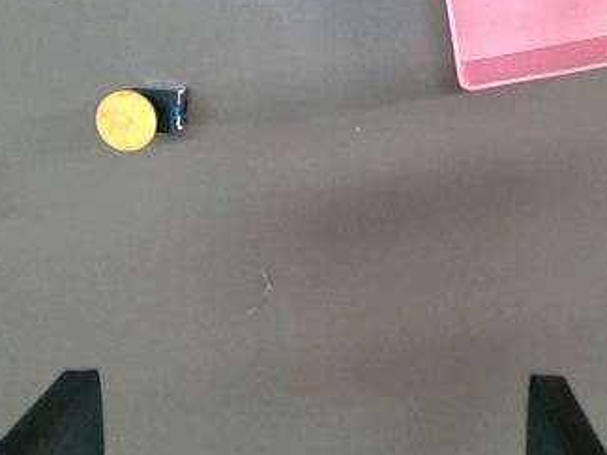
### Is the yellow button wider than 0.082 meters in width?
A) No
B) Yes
A)

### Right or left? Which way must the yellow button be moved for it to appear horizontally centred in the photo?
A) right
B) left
A)

